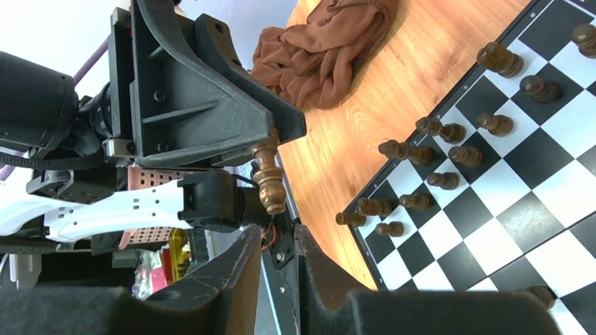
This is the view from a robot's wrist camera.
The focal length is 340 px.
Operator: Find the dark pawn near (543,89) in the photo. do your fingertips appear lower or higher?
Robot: Lower.
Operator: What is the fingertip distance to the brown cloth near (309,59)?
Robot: 14.3 inches.
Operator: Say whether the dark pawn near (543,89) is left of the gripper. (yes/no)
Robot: No.
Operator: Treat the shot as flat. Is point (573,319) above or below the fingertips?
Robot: Below.
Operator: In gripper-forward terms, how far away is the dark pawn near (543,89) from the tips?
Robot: 4.3 inches.
